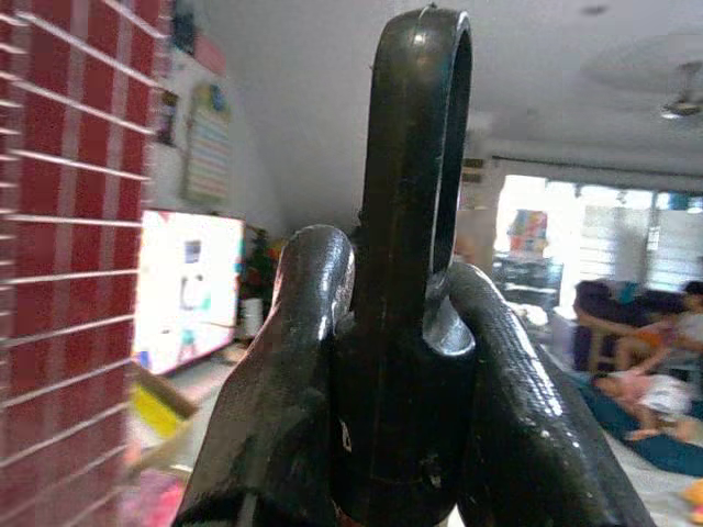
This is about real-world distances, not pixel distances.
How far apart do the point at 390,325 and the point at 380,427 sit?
0.01m

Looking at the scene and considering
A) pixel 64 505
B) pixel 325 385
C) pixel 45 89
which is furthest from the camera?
pixel 64 505

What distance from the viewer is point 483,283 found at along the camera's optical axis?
7.9 cm

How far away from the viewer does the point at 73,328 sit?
0.40m

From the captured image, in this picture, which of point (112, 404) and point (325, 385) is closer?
point (325, 385)

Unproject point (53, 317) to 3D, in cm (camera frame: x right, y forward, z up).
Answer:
(-25.5, 37.3, -4.7)

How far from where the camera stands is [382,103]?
0.06 m

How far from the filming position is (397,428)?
62 millimetres

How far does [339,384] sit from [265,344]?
0.49 inches

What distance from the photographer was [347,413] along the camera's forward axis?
6.5 cm

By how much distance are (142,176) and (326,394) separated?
1.518 ft

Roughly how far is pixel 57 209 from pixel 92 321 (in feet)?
0.37

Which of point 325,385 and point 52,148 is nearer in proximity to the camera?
point 325,385

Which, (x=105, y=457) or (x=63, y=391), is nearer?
(x=63, y=391)

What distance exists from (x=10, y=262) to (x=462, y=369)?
0.38 meters

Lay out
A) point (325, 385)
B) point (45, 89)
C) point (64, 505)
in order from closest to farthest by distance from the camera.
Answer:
point (325, 385) < point (45, 89) < point (64, 505)

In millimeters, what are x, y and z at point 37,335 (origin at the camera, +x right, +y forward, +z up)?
(-260, 362, -60)

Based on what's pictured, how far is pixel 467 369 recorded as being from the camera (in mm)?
63

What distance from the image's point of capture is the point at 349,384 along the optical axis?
64 mm

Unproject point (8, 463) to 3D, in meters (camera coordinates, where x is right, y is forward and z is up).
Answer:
(-0.278, 0.355, -0.162)

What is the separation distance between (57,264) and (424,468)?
0.40m

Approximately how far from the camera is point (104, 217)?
41.5 cm

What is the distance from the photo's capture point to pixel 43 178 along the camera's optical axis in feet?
1.15
